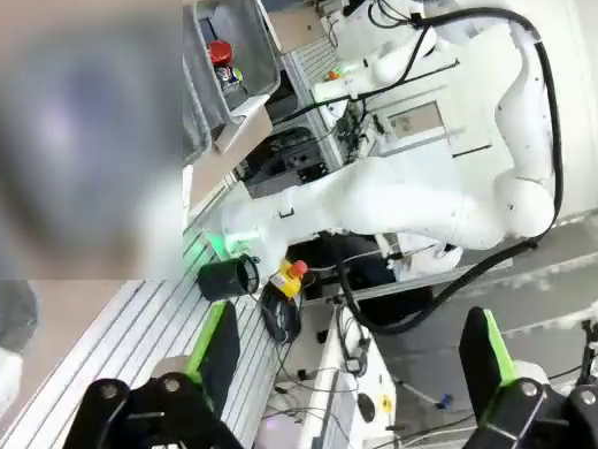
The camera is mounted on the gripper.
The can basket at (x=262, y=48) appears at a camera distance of 84.7 centimetres.
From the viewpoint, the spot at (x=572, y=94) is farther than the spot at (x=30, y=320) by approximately 248.4 centimetres.
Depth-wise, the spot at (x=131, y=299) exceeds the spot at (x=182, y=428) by 58.3 centimetres.
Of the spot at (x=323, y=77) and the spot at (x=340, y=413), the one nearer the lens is the spot at (x=340, y=413).
